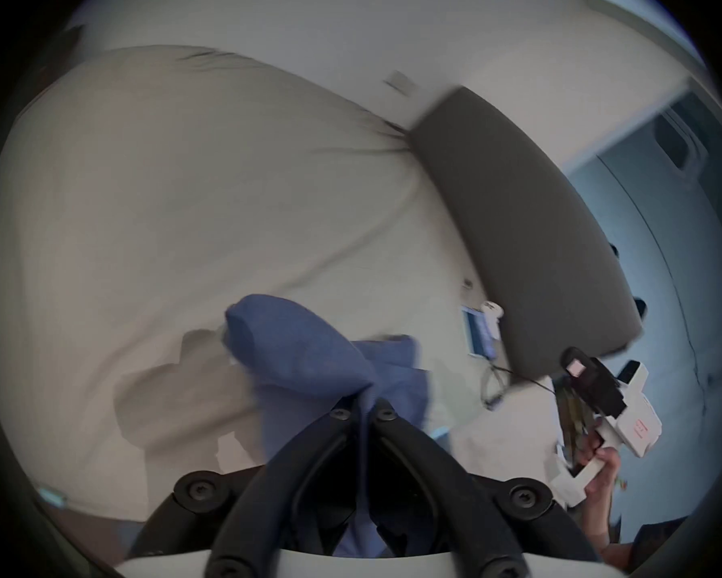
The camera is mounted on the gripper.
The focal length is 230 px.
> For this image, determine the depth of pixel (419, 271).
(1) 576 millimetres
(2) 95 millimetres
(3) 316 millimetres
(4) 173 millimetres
(1) 576 millimetres
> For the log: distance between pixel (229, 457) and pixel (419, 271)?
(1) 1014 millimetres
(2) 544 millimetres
(2) 544 millimetres
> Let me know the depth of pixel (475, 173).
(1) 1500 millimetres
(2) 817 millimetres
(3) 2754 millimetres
(2) 817 millimetres
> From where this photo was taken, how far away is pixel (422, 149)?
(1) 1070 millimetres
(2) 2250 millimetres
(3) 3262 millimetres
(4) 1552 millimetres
(1) 1070 millimetres
